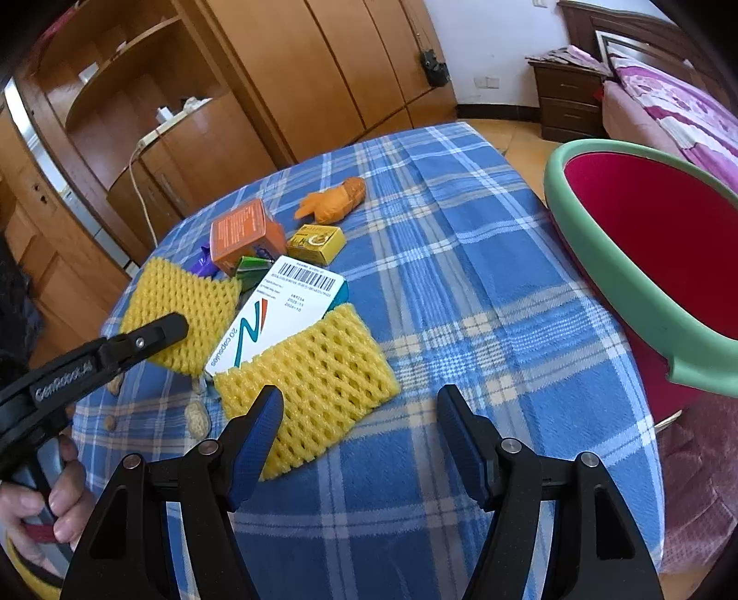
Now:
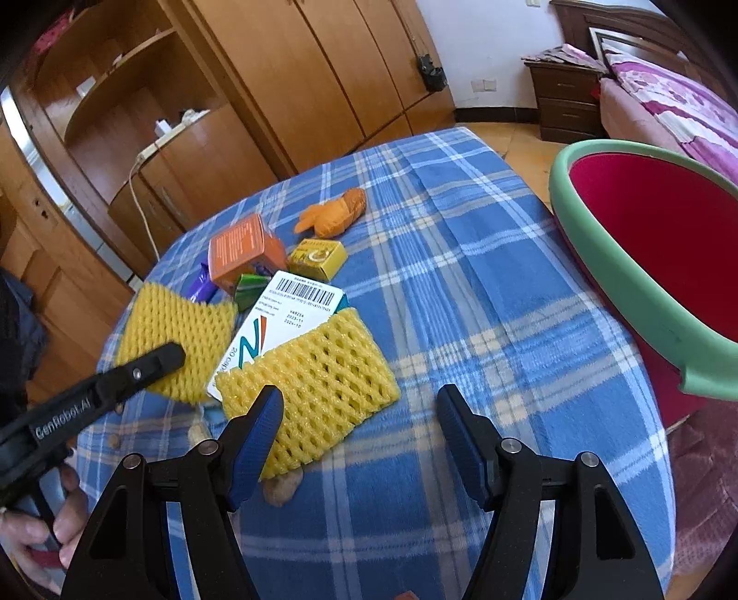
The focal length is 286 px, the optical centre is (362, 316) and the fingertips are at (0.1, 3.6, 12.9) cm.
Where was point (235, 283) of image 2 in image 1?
[235, 264]
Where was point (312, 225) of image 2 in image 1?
[313, 211]
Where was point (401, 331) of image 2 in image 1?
[397, 314]
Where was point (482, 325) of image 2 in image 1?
[474, 309]
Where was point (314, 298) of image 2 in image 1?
[315, 284]
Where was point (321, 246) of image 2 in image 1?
[320, 231]
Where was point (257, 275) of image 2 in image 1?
[258, 257]
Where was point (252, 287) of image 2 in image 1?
[253, 269]
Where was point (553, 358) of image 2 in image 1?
[542, 342]
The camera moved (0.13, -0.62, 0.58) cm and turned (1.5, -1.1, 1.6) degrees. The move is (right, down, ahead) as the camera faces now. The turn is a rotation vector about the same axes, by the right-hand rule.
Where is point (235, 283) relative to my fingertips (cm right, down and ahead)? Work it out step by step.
Same point in image 1: (235, 264)
Lens distortion: small
Without the rotation = (235, 264) rotated by (-1.5, 1.1, -1.6) degrees = (241, 276)
Parallax in y = 276 − 283 = -7 px, too small to triangulate
Depth by eye ≈ 19.5 cm
Right of the camera ≈ -9.4 cm
Down from the camera ≈ -2.4 cm
From the fingertips = (right, down, depth) − fingertips = (-9.4, -2.4, 19.5) − (0.1, 3.6, 12.9) = (-9.5, -6.0, 6.6) cm
If I closed now, would that point be between the fingertips? no
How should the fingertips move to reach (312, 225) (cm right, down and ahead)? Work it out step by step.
Same point in image 1: (313, 211)
Lens distortion: small
Without the rotation = (313, 211) rotated by (-1.5, 1.1, -1.6) degrees = (316, 221)
Parallax in x = 316 − 312 = 4 px, too small to triangulate
Depth by eye ≈ 24.5 cm
Right of the camera ≈ -4.5 cm
Down from the camera ≈ -8.1 cm
From the fingertips = (right, down, depth) − fingertips = (-4.5, -8.1, 24.5) − (0.1, 3.6, 12.9) = (-4.6, -11.7, 11.6) cm
If I closed now, would that point be between the fingertips? no
